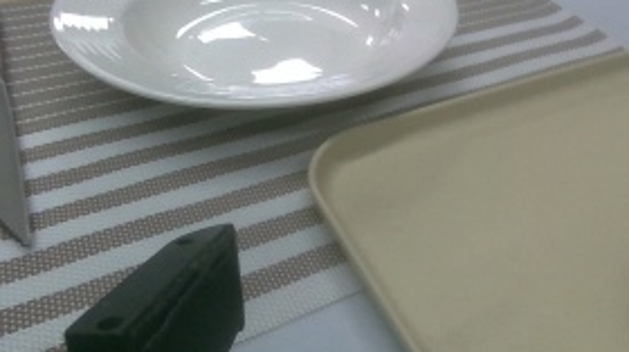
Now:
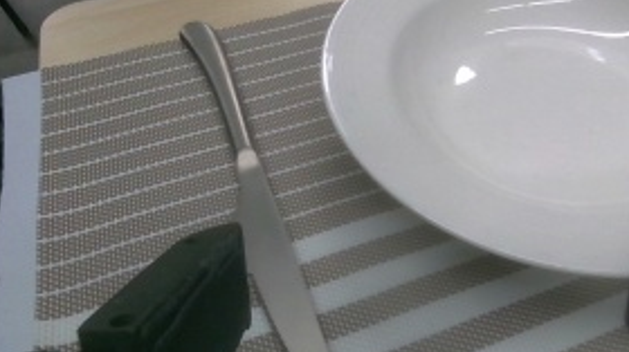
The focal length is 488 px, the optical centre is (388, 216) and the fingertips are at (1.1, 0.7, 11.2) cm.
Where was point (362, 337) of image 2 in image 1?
[64, 191]
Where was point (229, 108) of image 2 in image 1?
out of view
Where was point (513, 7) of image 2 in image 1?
out of view
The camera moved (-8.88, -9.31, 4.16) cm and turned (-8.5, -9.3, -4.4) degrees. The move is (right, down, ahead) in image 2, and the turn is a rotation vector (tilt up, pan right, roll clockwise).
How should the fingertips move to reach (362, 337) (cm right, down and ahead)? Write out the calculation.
Match in image 1: (64, 191)
Lens distortion: small
Without the rotation = (64, 191) rotated by (8.5, 9.3, 4.4) degrees = (168, 102)
Parallax in y = 102 - 337 = -235 px
Pixels from centre = 102 - 216 = -114 px
Depth = (focal length × move down - pixels from centre × move ahead) / parallax = (488 × (-9.31) - (-114) × 4.16) / (-235) = (-4543.28 - (-474.24)) / (-235) = -4069.04 / (-235) = 17.3 cm
Right of the camera = (x - centre x) × depth / focal length = (362 - 388) × 17.3 / 488 = -0.9 cm
Down from the camera = (y - centre y) × depth / focal length = (337 - 216) × 17.3 / 488 = 4.3 cm
From the fingertips = (right, down, depth) - fingertips = (-0.9, 4.3, 17.3) - (1.1, 0.7, 11.2) = (-2.0, 3.6, 6.1) cm
Would closing now pinch that exact spot? no
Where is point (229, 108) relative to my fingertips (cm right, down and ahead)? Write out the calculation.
Match in image 1: out of view, so can't triangulate
Depth by eye ≈ 23.4 cm
Right of the camera = (x - centre x) × depth / focal length = (229 - 388) × 23.4 / 488 = -7.6 cm
Down from the camera = (y - centre y) × depth / focal length = (108 - 216) × 23.4 / 488 = -5.2 cm
From the fingertips = (right, down, depth) - fingertips = (-7.6, -5.2, 23.4) - (1.1, 0.7, 11.2) = (-8.7, -5.9, 12.2) cm
Would closing now pinch that exact spot? no
